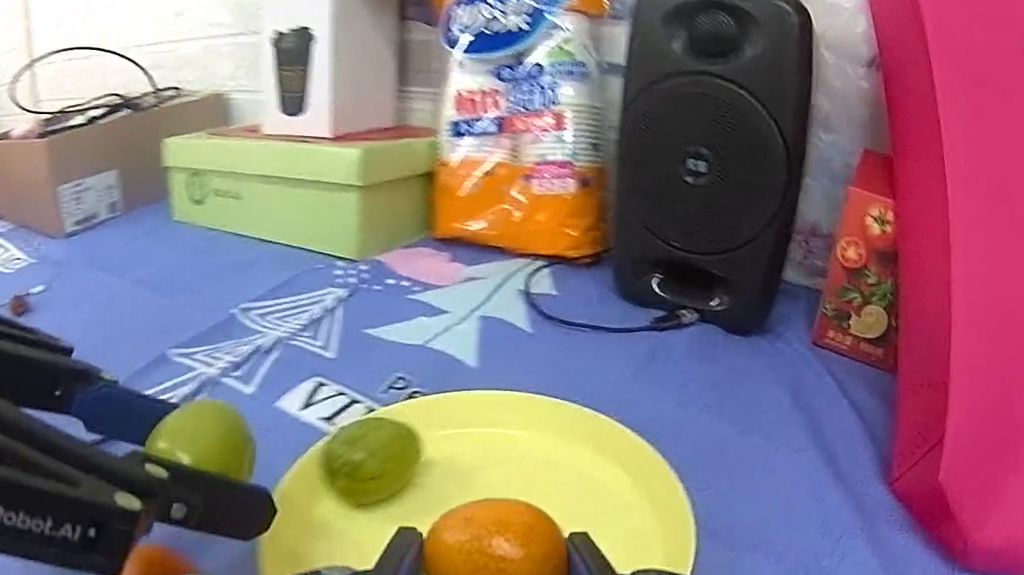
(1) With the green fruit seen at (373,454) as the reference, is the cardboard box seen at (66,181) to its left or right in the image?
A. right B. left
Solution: B. left
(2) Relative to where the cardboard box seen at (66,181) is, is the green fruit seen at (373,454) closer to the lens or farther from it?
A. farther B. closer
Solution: B. closer
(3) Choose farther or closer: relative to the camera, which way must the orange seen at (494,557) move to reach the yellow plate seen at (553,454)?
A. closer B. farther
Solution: B. farther
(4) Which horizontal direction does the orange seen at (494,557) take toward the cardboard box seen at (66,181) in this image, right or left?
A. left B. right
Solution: A. left
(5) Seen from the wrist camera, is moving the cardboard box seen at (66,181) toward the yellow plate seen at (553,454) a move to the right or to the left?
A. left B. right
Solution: B. right
